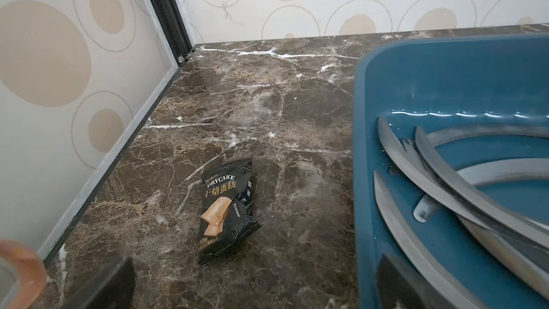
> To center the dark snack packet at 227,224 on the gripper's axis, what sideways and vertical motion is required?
left by 2.1 cm, down by 5.4 cm
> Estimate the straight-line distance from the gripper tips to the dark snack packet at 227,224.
roughly 9.3 cm
